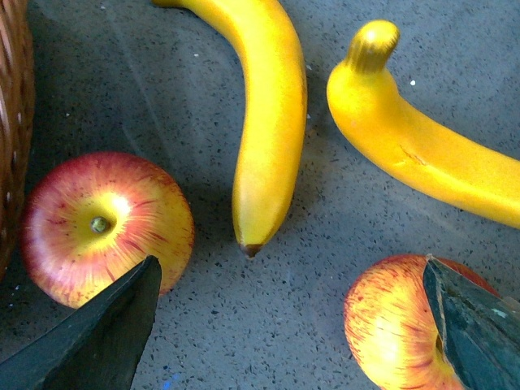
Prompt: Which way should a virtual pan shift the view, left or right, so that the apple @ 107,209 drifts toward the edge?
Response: right

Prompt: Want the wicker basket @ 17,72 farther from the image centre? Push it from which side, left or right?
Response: right

